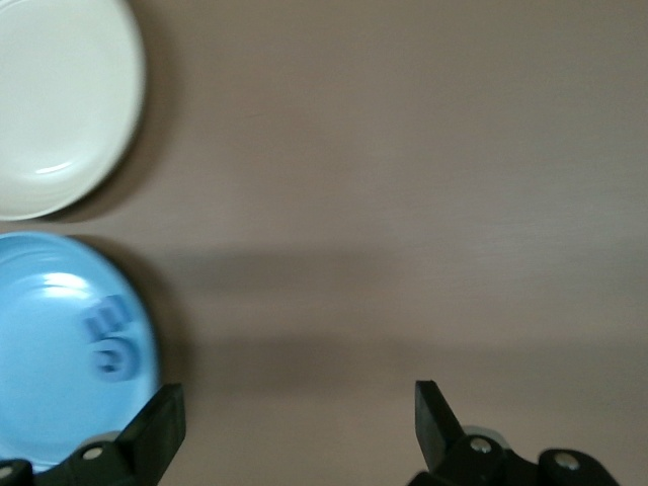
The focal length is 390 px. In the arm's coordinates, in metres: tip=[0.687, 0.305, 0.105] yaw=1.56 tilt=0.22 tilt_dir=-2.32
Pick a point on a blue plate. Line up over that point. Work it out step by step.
Blue plate: at (79, 359)
Going straight down, the gripper lands at: (334, 336)
Offset right in the image ≈ -0.189 m
Offset up in the image ≈ -0.020 m
Image right, in the arm's axes = (cos(yaw), sin(yaw)) = (cos(1.56), sin(1.56)) = (0.011, 1.000)
Image up, in the arm's axes = (-sin(yaw), cos(yaw)) = (-1.000, 0.011)
Move = offset right × image right + offset up × image up = -0.189 × (0.011, 1.000) + (-0.020) × (-1.000, 0.011) = (0.018, -0.189) m
New position = tip + move = (0.687, 0.305) + (0.018, -0.189) = (0.705, 0.116) m
Distance to move = √(0.018² + (-0.189)²) = 0.190 m
Lined up to begin with (within 0.02 m)? 0.190 ≥ 0.02, so no
